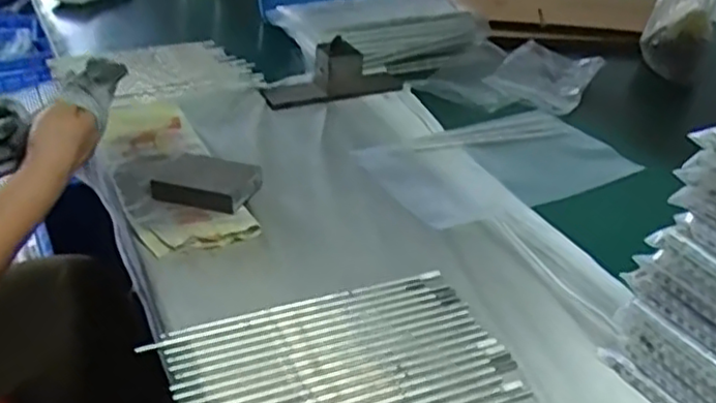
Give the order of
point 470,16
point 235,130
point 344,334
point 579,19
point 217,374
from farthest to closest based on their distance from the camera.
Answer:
point 579,19, point 470,16, point 235,130, point 344,334, point 217,374

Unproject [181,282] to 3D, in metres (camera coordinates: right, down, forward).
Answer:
(-0.167, 0.077, 0.662)

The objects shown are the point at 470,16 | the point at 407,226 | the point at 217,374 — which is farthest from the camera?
the point at 470,16

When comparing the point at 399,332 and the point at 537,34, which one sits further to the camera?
the point at 537,34

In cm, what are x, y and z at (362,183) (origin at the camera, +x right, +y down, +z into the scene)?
(0.5, -2.1, 80.9)

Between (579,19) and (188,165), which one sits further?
(579,19)

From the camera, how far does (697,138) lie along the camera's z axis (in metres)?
0.481

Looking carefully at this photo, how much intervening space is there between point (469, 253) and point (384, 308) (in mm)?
138

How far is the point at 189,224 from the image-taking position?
711 millimetres

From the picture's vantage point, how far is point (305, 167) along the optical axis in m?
0.819

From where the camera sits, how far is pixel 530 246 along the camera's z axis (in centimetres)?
73.2

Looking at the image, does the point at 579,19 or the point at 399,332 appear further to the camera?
the point at 579,19

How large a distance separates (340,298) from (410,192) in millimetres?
215

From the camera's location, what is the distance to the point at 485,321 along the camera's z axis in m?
0.624

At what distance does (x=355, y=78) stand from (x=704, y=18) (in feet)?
1.867

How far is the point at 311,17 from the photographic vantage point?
43.78 inches

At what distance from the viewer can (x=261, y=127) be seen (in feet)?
3.025

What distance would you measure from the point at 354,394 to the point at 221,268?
0.689ft

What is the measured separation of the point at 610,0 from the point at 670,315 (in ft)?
3.517

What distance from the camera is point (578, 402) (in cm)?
54.7

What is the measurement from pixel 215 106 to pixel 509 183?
0.412 meters

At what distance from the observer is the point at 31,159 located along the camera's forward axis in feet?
2.047

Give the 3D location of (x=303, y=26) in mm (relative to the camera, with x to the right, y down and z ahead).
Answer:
(-85, -275, 1093)
